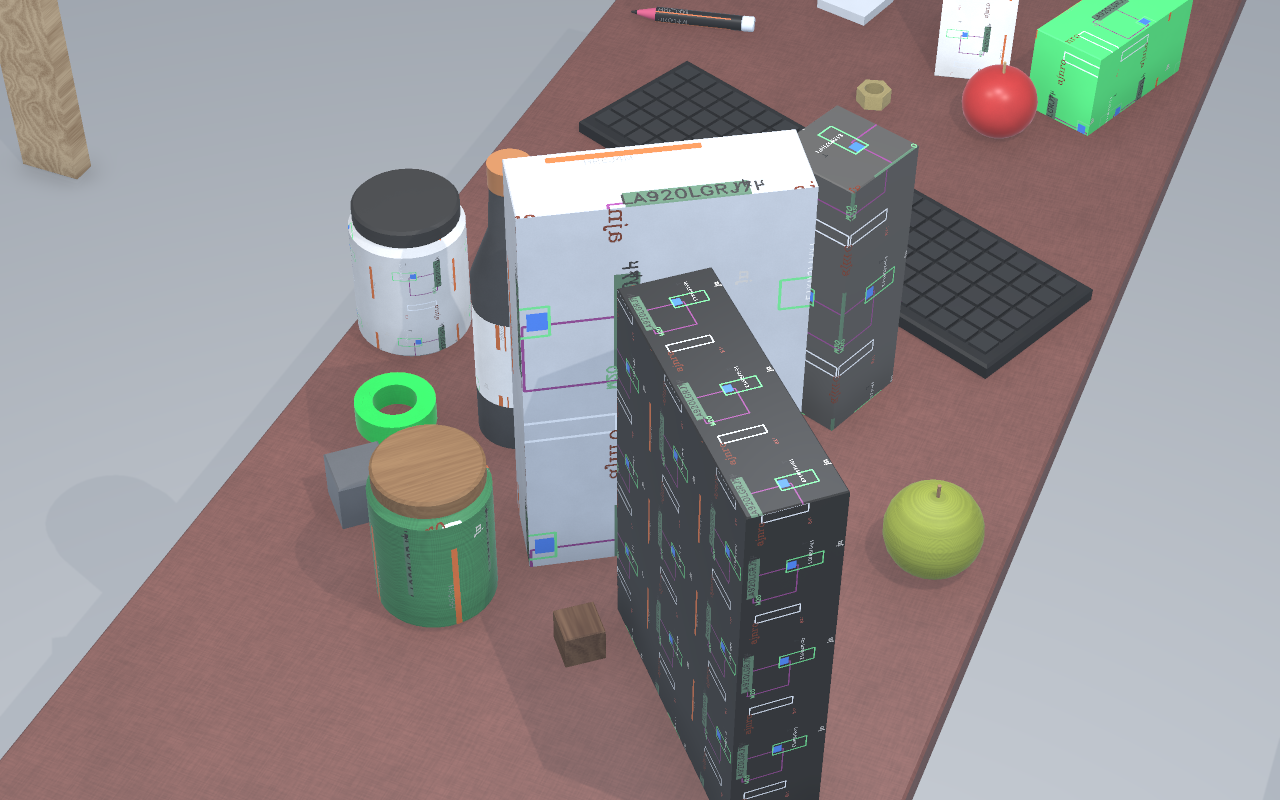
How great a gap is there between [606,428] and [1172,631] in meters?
1.106

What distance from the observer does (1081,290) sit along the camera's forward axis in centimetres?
166.7

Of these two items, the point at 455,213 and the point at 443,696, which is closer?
the point at 443,696

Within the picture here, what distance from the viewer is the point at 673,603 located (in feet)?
4.270

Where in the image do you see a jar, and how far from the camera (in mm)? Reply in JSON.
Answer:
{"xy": [410, 262], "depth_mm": 1560}

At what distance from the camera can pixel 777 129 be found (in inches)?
71.40

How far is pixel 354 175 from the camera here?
9.462ft

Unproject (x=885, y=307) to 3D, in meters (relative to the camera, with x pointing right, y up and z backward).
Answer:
(0.174, 0.065, -1.542)

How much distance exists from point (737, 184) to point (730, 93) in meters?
0.577

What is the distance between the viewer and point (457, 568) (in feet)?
4.566

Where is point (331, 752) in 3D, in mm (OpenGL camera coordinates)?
(-192, -219, -1356)

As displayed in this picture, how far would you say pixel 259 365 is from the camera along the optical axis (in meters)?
2.607

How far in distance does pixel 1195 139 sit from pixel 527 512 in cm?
178.1

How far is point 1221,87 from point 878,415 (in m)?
1.657

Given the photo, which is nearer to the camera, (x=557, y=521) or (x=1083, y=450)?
(x=557, y=521)

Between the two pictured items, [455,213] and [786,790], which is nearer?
[786,790]

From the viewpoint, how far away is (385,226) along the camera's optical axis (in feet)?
5.091

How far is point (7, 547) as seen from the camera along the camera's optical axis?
2.386m
